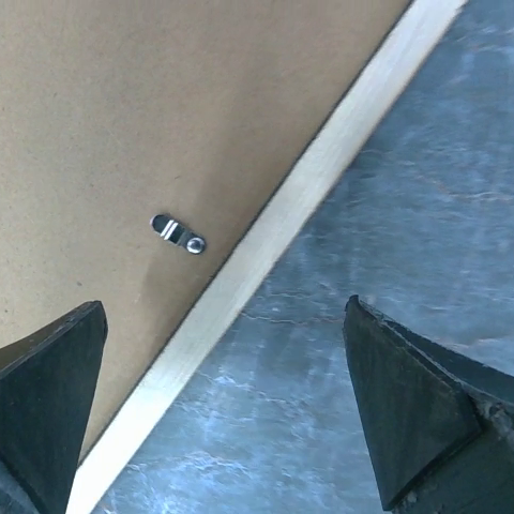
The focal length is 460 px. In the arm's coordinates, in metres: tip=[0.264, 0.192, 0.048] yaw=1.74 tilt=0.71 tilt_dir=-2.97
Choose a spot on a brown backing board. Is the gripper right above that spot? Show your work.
Brown backing board: at (1, 125)
Spot straight below the gripper: (223, 291)
Gap right in the picture ≈ -0.082 m
Gap up in the picture ≈ 0.061 m
Picture right, in the arm's axes = (cos(yaw), sin(yaw)) = (cos(1.74), sin(1.74)) = (-0.168, 0.986)
Picture up, in the arm's axes = (-sin(yaw), cos(yaw)) = (-0.986, -0.168)
Move = gap right × picture right + gap up × picture up = -0.082 × (-0.168, 0.986) + 0.061 × (-0.986, -0.168) = (-0.046, -0.091) m
New position = tip + move = (0.264, 0.192) + (-0.046, -0.091) = (0.218, 0.101) m
Distance to move = √((-0.046)² + (-0.091)²) = 0.102 m
Lined up (within 0.02 m)? 0.102 ≥ 0.02, so no
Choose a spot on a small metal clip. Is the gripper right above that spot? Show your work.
Small metal clip: at (168, 227)
Spot straight below the gripper: (223, 291)
Gap right in the picture ≈ -0.020 m
Gap up in the picture ≈ 0.023 m
Picture right, in the arm's axes = (cos(yaw), sin(yaw)) = (cos(1.74), sin(1.74)) = (-0.168, 0.986)
Picture up, in the arm's axes = (-sin(yaw), cos(yaw)) = (-0.986, -0.168)
Move = gap right × picture right + gap up × picture up = -0.020 × (-0.168, 0.986) + 0.023 × (-0.986, -0.168) = (-0.019, -0.024) m
New position = tip + move = (0.264, 0.192) + (-0.019, -0.024) = (0.245, 0.168) m
Distance to move = √((-0.019)² + (-0.024)²) = 0.031 m
Lined up (within 0.02 m)? 0.031 ≥ 0.02, so no
